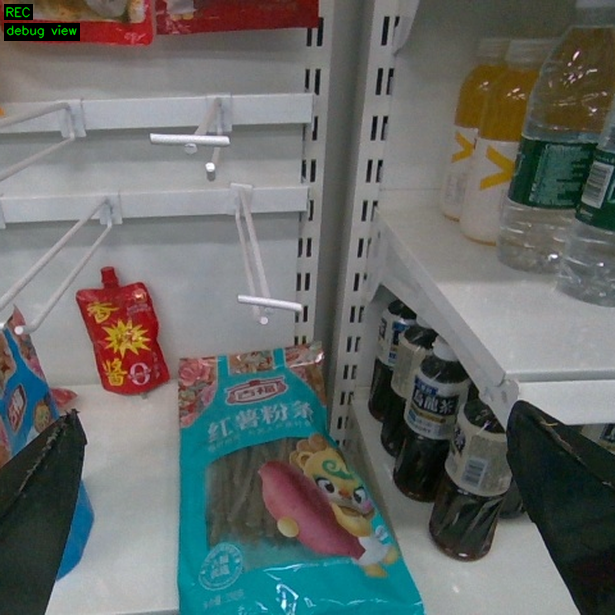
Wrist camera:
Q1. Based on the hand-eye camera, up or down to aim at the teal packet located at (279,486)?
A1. down

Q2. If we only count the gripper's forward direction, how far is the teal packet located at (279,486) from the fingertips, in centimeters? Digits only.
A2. 27.5

